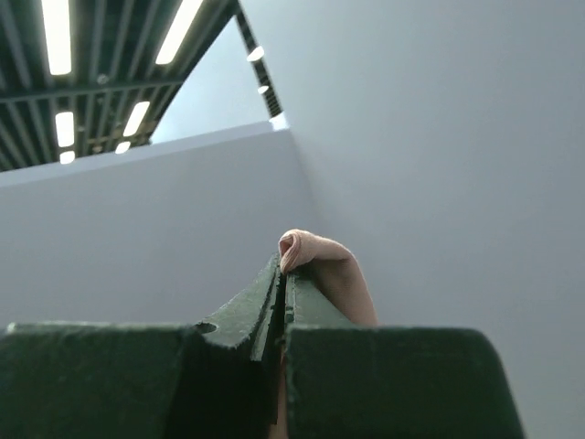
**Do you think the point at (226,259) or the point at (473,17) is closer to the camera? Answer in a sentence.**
I'd say the point at (473,17).

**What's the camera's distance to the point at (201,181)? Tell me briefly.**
Approximately 748mm.

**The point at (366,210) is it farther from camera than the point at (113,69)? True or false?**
false

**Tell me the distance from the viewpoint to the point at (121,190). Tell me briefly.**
About 673mm.

